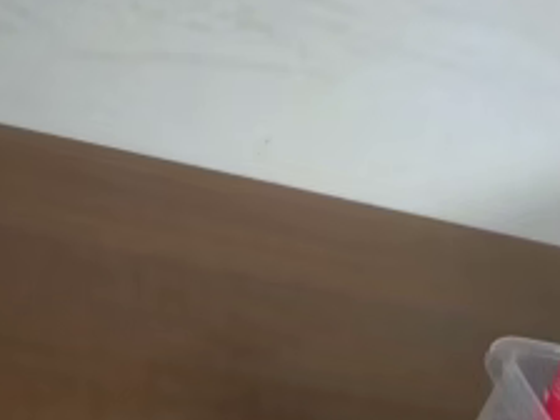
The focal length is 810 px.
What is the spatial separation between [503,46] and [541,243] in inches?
6.86

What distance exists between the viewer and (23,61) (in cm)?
57.6

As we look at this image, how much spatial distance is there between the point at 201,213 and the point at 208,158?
0.082 meters

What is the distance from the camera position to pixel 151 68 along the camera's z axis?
59.5cm

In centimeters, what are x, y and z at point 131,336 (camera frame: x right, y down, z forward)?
(-7.8, 6.6, 41.3)

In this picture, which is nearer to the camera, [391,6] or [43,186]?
[43,186]

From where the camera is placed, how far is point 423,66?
2.063ft

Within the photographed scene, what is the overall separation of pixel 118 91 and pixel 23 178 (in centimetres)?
11.0

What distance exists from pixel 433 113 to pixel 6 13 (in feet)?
1.071

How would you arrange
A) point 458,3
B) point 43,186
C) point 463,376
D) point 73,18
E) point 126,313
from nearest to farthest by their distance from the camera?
point 126,313 → point 463,376 → point 43,186 → point 73,18 → point 458,3

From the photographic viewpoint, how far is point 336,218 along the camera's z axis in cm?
62.9

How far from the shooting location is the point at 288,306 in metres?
0.492

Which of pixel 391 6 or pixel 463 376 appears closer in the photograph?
pixel 463 376

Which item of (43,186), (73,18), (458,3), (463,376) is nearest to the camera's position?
(463,376)

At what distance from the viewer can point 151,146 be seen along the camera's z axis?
620mm

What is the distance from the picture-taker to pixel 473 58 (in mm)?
632

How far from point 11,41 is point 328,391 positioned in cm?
33.8

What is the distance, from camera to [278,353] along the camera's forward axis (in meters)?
0.442

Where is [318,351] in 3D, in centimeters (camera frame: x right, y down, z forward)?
(2.0, 7.9, 45.8)

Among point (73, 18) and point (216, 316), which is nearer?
point (216, 316)

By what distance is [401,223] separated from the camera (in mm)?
656

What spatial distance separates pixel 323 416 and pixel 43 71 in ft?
1.086

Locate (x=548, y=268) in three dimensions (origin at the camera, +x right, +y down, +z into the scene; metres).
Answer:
(0.204, 0.047, 0.664)
